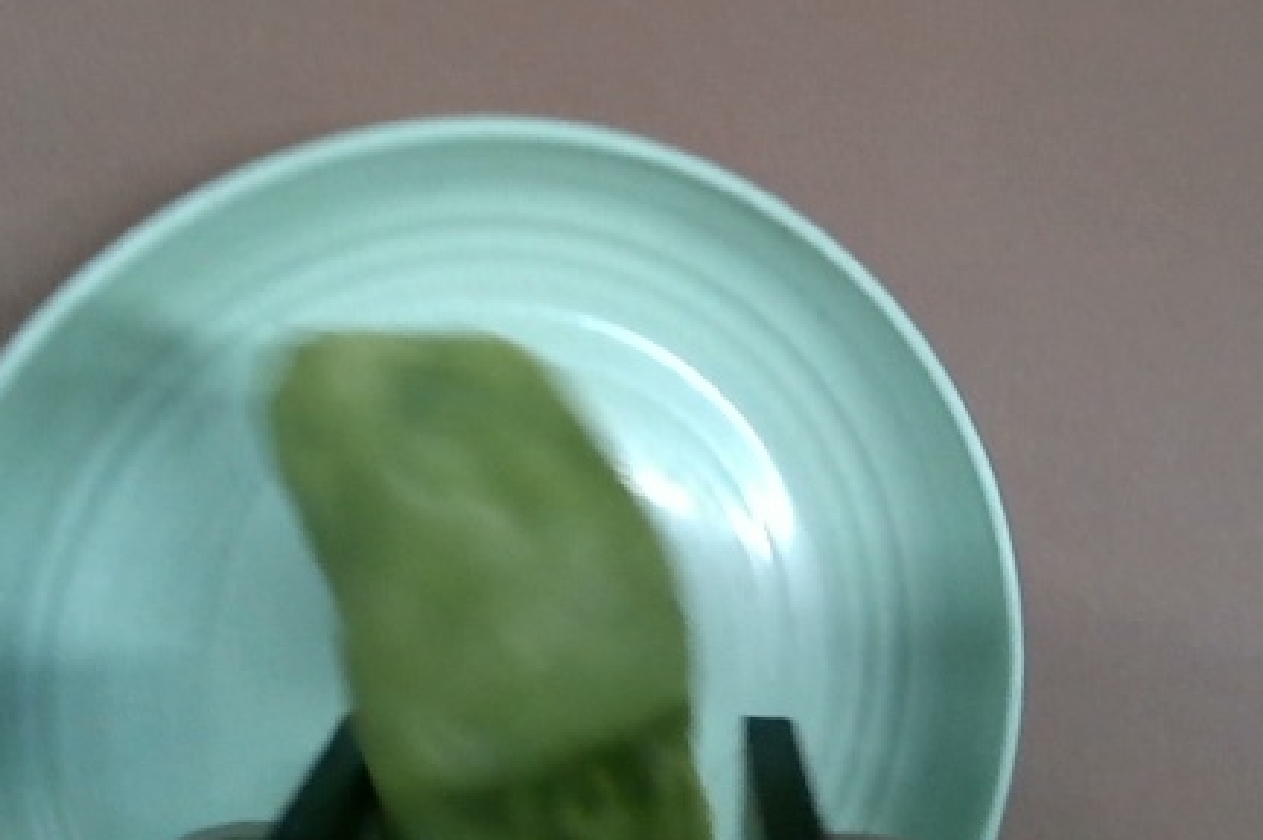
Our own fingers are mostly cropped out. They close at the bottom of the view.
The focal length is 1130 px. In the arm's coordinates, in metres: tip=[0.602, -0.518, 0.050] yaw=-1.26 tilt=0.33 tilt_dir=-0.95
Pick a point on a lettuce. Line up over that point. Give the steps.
Lettuce: pixel (500, 657)
Where the gripper would land: (568, 807)
Error right in the picture ≈ -0.016 m
Error up in the picture ≈ 0.030 m
Picture right, in the arm's axes = (cos(yaw), sin(yaw)) = (cos(-1.26), sin(-1.26)) = (0.306, -0.952)
Picture up, in the arm's axes = (-sin(yaw), cos(yaw)) = (0.952, 0.306)
Move = error right × picture right + error up × picture up = -0.016 × (0.306, -0.952) + 0.030 × (0.952, 0.306) = (0.024, 0.024) m
Goal = tip + move = (0.602, -0.518) + (0.024, 0.024) = (0.626, -0.494) m
Length of the move = √(0.024² + 0.024²) = 0.034 m
Lined up before moving (within 0.02 m)? 0.034 ≥ 0.02, so no
